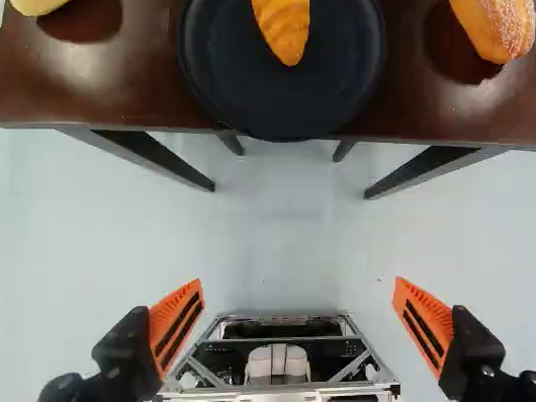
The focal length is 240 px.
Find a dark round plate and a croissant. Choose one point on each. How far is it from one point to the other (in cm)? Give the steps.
Dark round plate: at (278, 109), depth ≈ 31.2 cm
Croissant: at (282, 24), depth ≈ 27.4 cm
Difference across the image ≈ 7.9 cm
Depth difference = 31.2 − 27.4 = 3.8 cm
Total distance = √(difference across the image² + depth difference²) = √(7.9² + 3.8²) = 8.8 cm
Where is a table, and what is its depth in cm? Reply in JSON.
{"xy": [136, 90], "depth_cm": 30.8}
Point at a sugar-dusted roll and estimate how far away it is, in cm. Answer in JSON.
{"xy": [500, 17], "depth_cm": 27.2}
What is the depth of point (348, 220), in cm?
104.4
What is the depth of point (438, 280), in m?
1.065
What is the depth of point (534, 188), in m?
1.069
